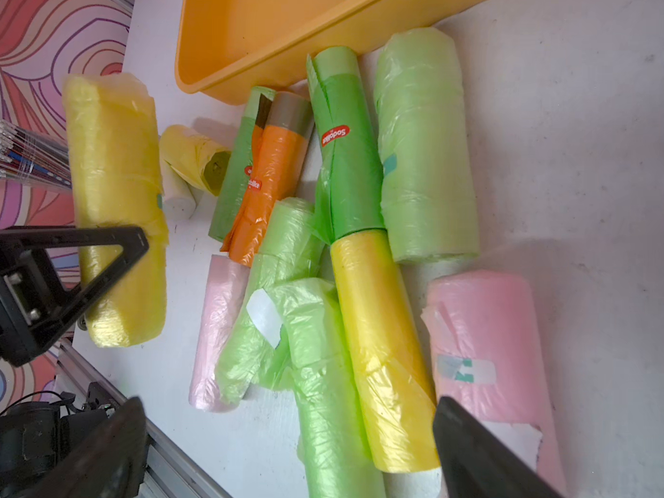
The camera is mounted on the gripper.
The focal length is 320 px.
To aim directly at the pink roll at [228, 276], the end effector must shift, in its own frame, down.
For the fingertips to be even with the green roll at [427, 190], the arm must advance 118 millimetres.
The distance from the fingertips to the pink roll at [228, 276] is 213 millimetres.
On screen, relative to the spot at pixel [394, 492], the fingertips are higher.
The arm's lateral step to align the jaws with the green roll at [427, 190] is 80 millimetres right.
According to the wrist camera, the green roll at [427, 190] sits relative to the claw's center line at 23 millimetres up.
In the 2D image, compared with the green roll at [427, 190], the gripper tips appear lower.
